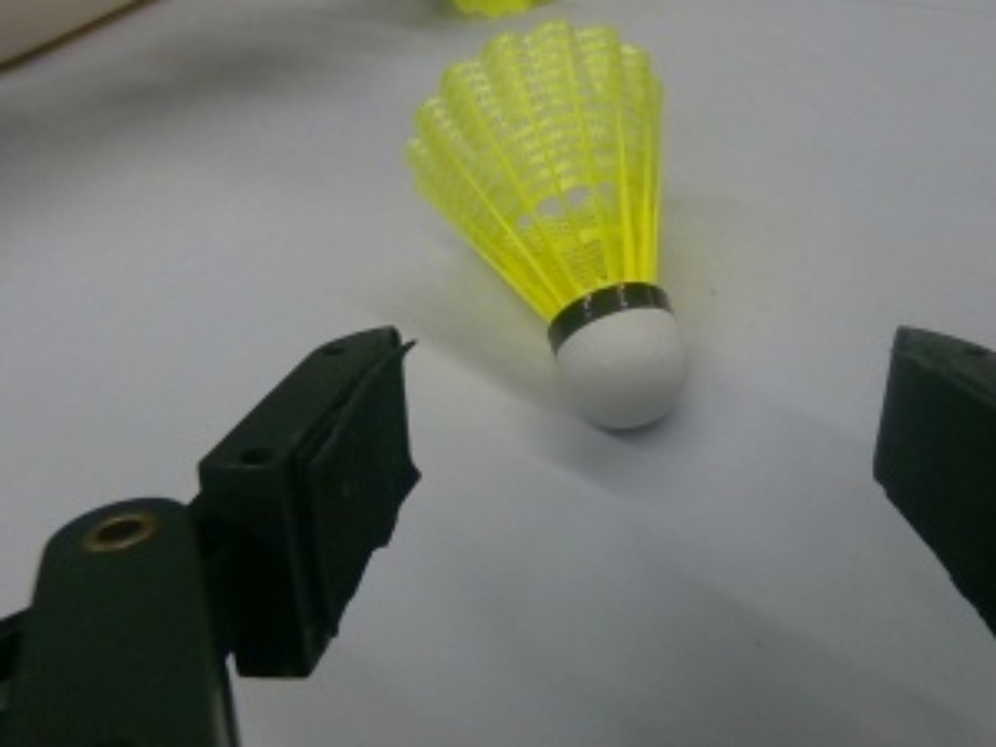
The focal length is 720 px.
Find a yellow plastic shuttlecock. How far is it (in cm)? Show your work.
Pixel: (536, 147)
Opposite edges: (526, 36), (558, 373)
Size in pixels = √((558 − 526)² + (373 − 36)²) = 339 px
True size ≈ 7.2 cm
Depth = focal length × true size / size in pixels = 720 × 7.2 / 339 = 15.3 cm
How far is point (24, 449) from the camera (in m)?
0.171
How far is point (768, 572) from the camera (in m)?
0.128
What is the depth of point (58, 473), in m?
0.164
